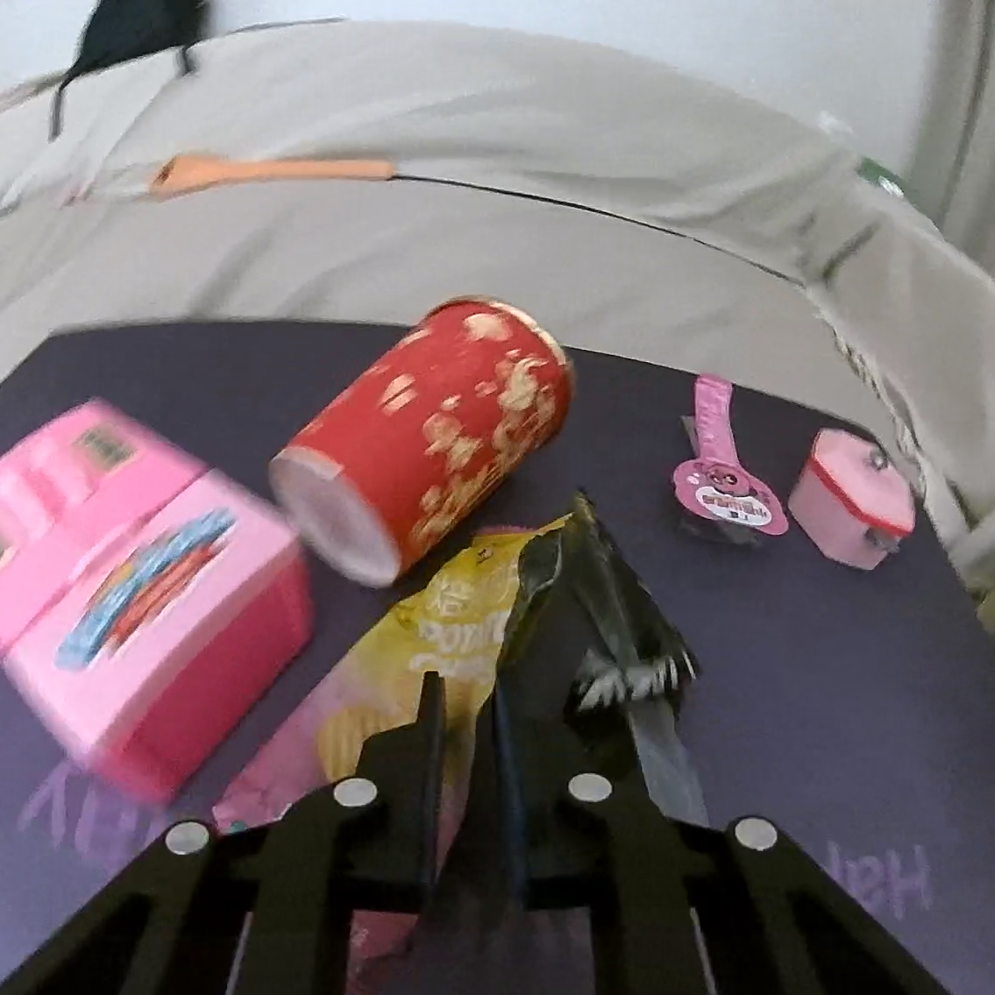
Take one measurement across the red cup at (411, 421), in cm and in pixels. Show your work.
Real span: about 5.3 cm
Opposite edges: (365, 371), (484, 498)
Apparent span = sqrt((484 - 365)^2 + (498 - 371)^2) = 174 px
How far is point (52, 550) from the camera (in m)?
0.105
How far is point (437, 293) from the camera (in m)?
0.384
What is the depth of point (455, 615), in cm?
14.0
